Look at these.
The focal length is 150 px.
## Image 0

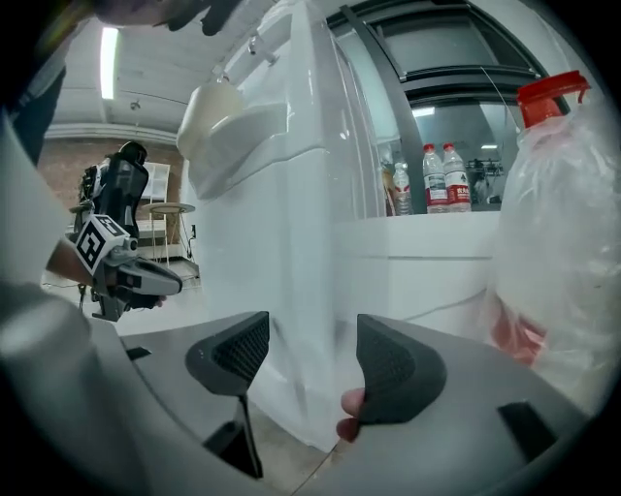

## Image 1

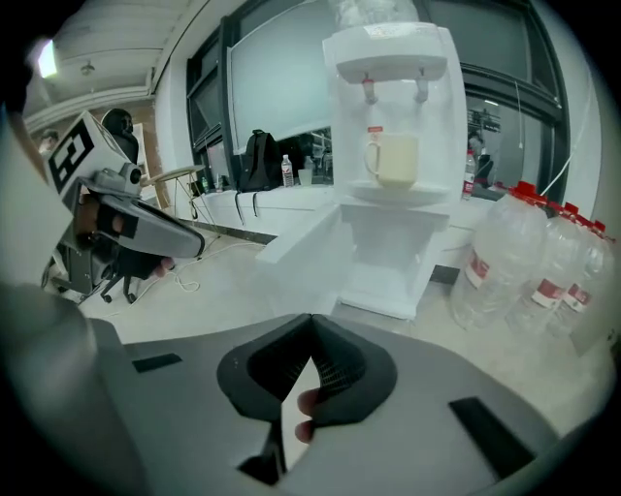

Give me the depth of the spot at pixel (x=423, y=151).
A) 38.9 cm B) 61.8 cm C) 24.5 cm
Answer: C
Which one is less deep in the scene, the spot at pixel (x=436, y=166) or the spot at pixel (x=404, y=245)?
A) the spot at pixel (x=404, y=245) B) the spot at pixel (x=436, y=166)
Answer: B
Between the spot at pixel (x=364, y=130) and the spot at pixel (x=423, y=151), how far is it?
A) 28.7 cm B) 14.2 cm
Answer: B
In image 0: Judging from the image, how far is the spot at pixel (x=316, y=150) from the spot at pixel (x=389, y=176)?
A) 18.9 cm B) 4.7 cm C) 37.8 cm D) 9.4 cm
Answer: C
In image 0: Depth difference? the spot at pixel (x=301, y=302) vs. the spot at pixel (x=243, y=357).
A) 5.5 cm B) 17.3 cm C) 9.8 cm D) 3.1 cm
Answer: D
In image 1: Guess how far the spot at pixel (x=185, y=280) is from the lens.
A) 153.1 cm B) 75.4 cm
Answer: B
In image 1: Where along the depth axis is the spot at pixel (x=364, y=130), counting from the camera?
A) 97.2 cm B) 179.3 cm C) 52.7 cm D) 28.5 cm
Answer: D
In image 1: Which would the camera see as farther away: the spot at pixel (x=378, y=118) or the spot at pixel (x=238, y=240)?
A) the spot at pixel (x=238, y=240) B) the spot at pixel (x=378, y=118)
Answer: A
